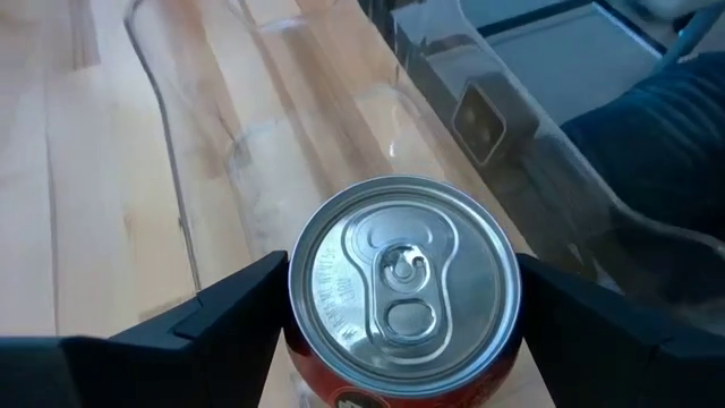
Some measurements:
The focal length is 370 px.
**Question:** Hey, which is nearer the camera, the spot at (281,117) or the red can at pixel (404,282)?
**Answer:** The red can at pixel (404,282).

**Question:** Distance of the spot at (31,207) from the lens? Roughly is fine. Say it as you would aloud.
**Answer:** Twenty-four centimetres.

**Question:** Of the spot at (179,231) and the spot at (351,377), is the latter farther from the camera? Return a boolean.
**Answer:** False

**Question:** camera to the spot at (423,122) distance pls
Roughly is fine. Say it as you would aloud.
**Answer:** Twenty-nine centimetres.

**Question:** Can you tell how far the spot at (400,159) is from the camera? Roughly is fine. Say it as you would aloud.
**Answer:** Twenty-seven centimetres.

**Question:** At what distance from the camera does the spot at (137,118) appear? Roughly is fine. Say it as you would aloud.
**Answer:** Twenty-eight centimetres.

